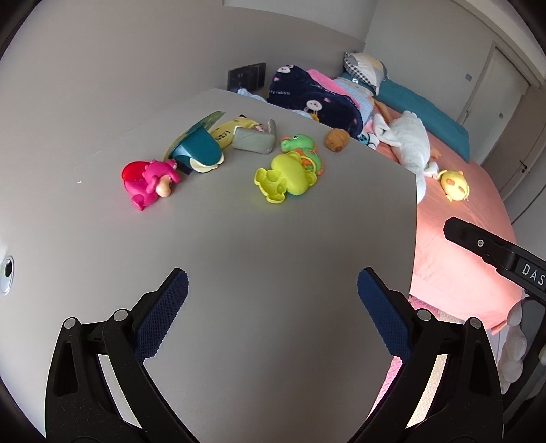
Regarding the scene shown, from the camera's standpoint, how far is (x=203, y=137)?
224mm

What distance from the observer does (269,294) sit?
182 millimetres

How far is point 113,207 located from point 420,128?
1.308 meters

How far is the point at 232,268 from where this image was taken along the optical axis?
191mm

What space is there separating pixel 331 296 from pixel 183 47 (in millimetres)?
471

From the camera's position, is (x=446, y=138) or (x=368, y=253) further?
(x=446, y=138)

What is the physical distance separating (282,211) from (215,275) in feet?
0.340

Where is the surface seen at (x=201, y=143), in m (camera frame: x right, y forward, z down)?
(-0.083, 0.223, -0.085)

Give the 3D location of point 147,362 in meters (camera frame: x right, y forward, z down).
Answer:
(-0.107, 0.123, 0.124)

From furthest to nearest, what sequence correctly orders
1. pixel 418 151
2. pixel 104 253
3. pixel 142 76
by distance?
pixel 418 151
pixel 142 76
pixel 104 253

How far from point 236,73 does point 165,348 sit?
585mm

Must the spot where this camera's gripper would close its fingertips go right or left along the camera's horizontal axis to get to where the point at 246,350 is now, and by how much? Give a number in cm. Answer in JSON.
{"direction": "left", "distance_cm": 2.2}

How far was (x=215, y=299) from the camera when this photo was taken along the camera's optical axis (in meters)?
0.171

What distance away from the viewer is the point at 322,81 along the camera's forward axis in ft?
1.836

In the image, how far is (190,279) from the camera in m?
0.177

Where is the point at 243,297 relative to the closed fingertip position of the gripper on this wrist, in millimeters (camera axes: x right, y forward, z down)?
(-26, 46, 37)

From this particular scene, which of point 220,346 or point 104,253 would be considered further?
point 104,253

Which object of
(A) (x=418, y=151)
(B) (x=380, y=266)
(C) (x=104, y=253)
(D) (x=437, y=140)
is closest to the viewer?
(C) (x=104, y=253)

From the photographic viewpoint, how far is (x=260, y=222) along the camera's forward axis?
0.226 meters

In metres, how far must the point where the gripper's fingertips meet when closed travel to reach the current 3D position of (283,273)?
0.069

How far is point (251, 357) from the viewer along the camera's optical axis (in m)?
0.146

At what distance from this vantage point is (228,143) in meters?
0.287

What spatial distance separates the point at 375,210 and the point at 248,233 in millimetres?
175

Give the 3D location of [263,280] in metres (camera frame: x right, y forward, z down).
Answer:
(-0.010, 0.189, 0.059)

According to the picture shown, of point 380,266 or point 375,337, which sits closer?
point 375,337

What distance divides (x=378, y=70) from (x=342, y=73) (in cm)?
33.5

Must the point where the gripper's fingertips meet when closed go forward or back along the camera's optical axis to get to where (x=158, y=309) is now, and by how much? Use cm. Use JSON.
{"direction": "back", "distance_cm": 5.6}
